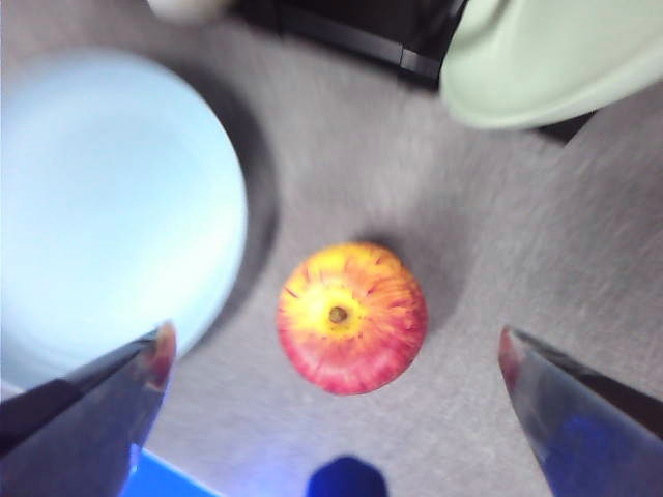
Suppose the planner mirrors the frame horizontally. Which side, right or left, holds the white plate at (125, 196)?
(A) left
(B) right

B

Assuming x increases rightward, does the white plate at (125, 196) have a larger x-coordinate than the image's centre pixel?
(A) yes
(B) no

B

